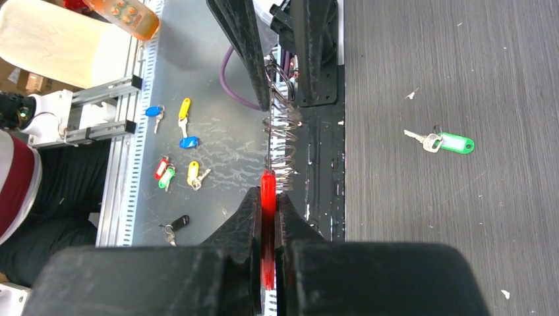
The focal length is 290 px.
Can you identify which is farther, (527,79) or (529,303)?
(527,79)

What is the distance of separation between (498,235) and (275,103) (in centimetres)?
38.0

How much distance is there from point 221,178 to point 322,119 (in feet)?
0.71

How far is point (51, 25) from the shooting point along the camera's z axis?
1346 millimetres

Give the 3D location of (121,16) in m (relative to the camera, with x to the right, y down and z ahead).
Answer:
(-0.345, -0.324, 0.630)

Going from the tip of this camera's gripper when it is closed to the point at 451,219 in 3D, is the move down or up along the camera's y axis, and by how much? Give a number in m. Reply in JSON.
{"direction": "down", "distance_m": 0.058}

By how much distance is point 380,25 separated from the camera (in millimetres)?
463

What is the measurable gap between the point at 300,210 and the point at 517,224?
0.28 metres

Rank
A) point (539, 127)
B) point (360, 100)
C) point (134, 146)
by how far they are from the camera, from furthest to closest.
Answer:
1. point (134, 146)
2. point (360, 100)
3. point (539, 127)

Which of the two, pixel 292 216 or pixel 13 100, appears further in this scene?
pixel 13 100

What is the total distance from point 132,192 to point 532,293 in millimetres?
702

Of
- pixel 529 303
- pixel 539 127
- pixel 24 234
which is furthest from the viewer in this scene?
pixel 24 234

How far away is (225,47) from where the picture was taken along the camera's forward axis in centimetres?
60.3

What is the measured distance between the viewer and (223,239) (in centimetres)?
8.2

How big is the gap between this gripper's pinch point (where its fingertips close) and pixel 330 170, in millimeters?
317

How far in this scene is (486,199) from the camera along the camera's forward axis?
14.08 inches

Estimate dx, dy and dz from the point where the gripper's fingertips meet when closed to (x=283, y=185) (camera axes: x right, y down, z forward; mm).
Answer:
(15, 22, 335)

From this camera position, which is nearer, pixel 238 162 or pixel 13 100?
pixel 238 162

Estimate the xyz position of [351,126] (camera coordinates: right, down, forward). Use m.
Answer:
(0.119, -0.056, 0.453)

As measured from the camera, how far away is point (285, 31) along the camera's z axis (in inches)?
15.20

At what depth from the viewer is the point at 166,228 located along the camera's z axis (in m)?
0.57

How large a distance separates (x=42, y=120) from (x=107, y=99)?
179 millimetres

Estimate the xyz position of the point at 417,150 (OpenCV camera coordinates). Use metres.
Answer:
(0.201, -0.016, 0.403)

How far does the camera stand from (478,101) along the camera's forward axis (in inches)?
15.01

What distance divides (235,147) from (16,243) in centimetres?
68.4

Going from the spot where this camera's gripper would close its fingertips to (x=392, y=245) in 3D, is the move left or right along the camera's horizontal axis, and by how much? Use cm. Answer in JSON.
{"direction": "right", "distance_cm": 1.7}

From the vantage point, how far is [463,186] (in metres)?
0.37
